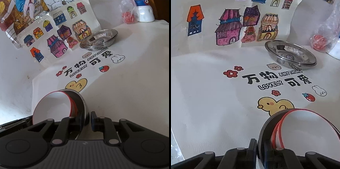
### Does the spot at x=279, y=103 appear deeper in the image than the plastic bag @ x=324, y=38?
nope

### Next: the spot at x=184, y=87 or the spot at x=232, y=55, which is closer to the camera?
the spot at x=184, y=87

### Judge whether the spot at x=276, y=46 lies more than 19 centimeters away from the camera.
yep

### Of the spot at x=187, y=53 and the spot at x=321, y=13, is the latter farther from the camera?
yep

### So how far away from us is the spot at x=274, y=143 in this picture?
13.6 centimeters

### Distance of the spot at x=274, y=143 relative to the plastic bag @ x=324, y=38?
57.8 centimeters

